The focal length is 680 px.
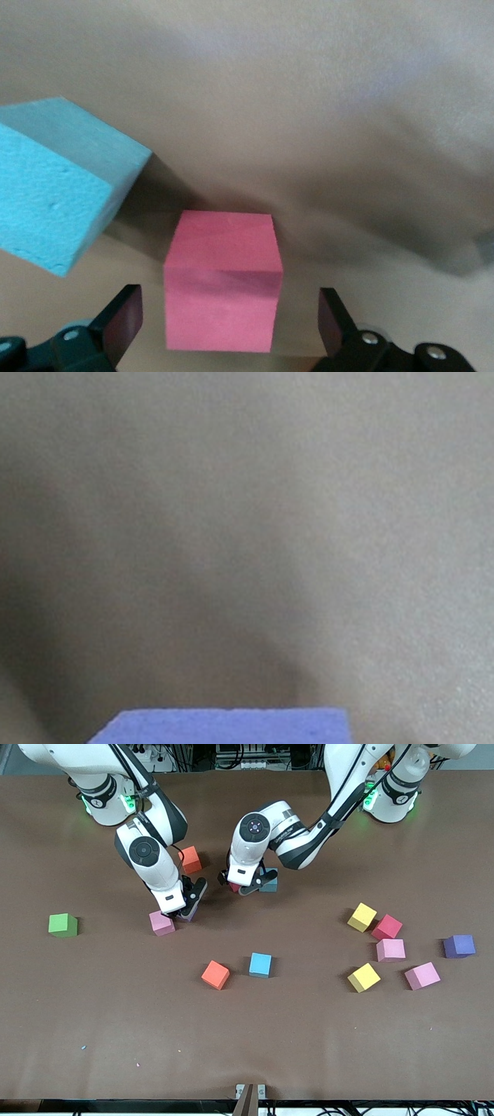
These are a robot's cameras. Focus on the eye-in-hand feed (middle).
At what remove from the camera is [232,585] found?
0.663ft

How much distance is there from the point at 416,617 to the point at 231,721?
6.9cm

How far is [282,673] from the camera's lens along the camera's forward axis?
0.660 feet

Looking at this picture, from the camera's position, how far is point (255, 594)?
0.661 ft

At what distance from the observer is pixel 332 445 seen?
0.650ft

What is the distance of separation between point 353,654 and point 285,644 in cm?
2.0

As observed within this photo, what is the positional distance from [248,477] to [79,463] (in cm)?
5.1

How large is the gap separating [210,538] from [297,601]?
0.105 ft

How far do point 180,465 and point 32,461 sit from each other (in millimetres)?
45

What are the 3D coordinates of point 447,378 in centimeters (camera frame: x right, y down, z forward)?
(5.7, -5.1, 19.5)

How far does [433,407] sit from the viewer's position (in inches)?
7.68

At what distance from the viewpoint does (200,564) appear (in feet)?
0.665

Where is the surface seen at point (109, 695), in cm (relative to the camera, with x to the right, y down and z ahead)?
(-4.2, 4.3, 20.6)

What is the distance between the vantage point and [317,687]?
0.200 metres

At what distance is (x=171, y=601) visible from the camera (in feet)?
0.669

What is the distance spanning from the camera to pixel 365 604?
0.651 ft

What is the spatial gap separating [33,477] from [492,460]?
13.5 centimetres

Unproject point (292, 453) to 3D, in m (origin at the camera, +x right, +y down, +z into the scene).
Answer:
(0.013, -0.030, 0.199)
